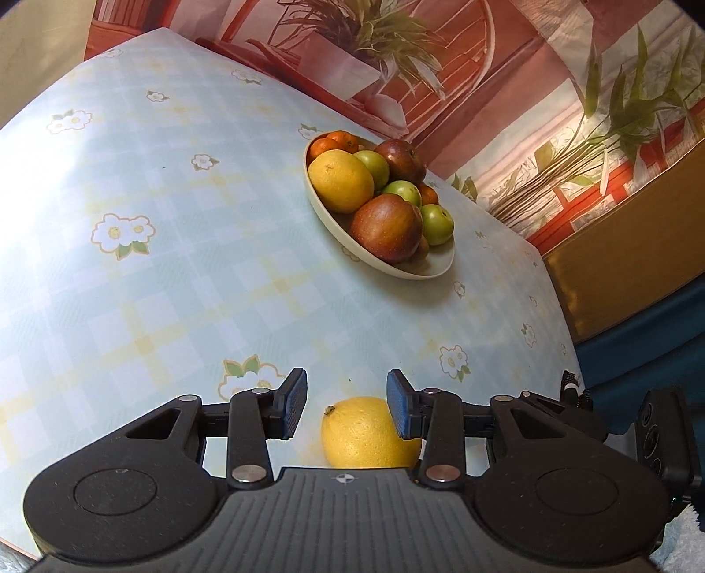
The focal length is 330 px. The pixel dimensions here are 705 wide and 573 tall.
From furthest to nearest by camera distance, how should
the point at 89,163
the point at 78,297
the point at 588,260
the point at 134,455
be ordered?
the point at 588,260 > the point at 89,163 > the point at 78,297 > the point at 134,455

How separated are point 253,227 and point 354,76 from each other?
39.8cm

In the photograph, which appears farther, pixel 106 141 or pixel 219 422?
pixel 106 141

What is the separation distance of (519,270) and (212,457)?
542 mm

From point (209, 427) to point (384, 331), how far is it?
199 mm

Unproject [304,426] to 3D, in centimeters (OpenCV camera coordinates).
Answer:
(-2.5, 8.0, 19.5)

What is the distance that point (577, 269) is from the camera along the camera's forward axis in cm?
74.4

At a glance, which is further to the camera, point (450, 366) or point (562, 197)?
point (562, 197)

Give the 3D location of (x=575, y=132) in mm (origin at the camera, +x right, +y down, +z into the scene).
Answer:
(474, -342, 489)

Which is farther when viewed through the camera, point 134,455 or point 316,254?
point 316,254

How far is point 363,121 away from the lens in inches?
21.21

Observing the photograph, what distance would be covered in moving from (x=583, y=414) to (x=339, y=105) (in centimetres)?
57.2

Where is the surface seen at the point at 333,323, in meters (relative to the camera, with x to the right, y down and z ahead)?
(-0.009, 0.018, 0.245)

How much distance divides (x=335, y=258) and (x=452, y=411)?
0.679 feet

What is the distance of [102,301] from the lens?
0.15 metres

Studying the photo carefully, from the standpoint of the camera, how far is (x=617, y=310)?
0.70 meters

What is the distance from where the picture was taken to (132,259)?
177 millimetres

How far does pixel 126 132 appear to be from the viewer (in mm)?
211

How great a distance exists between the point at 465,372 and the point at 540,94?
1.730 ft

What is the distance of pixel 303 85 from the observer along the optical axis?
1.596ft

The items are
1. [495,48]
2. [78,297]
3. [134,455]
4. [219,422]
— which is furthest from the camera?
[495,48]

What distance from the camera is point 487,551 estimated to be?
37 millimetres

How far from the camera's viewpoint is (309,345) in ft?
0.74
